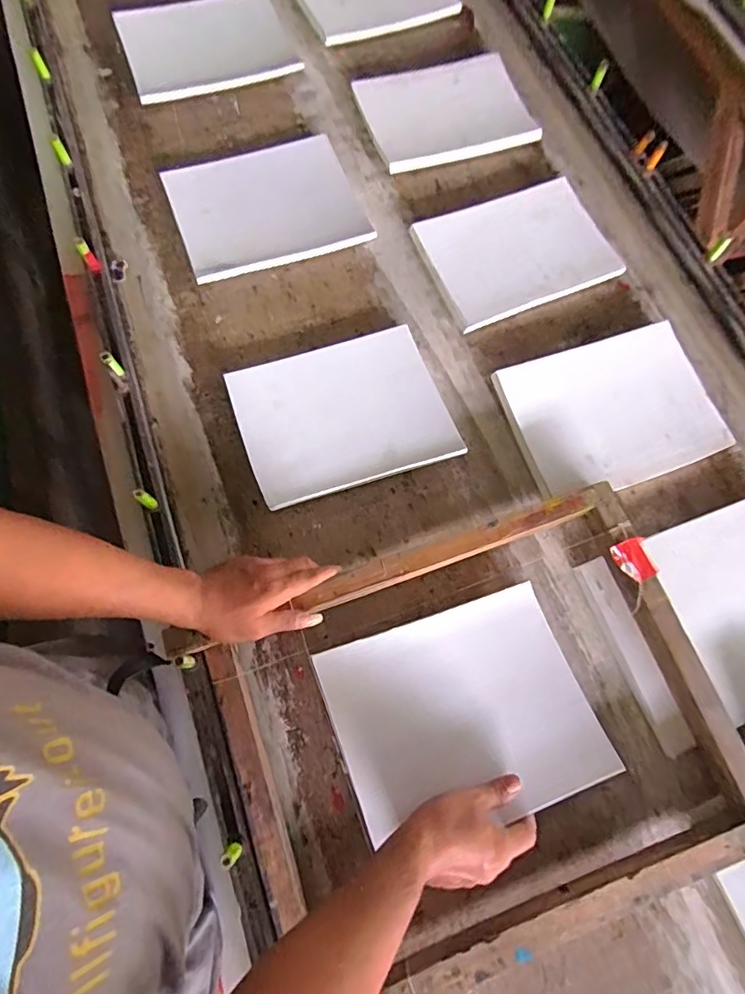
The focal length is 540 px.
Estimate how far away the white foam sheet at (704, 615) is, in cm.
64.1
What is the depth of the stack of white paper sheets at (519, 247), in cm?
80.5
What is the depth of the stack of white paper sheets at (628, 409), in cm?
72.6
